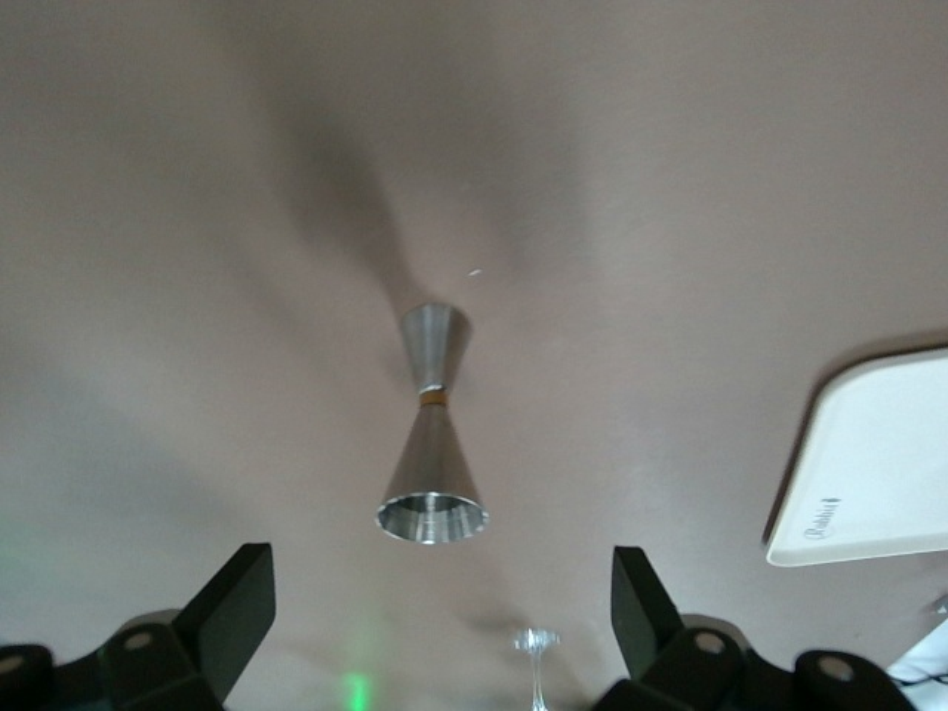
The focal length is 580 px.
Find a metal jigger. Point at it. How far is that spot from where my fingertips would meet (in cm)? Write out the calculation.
Where the fingertips would meet: pixel (442, 578), depth ≈ 16.4 cm
Metal jigger: pixel (425, 514), depth ≈ 26.0 cm
Ahead = object depth - fingertip depth = 26.0 - 16.4 = 9.6 cm
Right of the fingertips ≈ -1.4 cm
Down from the fingertips ≈ 0.7 cm
Total distance = √(ahead² + right² + down²) = √(9.6² + (-1.4)² + 0.7²) = 9.7 cm
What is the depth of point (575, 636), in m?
0.764
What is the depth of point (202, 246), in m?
0.275
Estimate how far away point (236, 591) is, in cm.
12.8
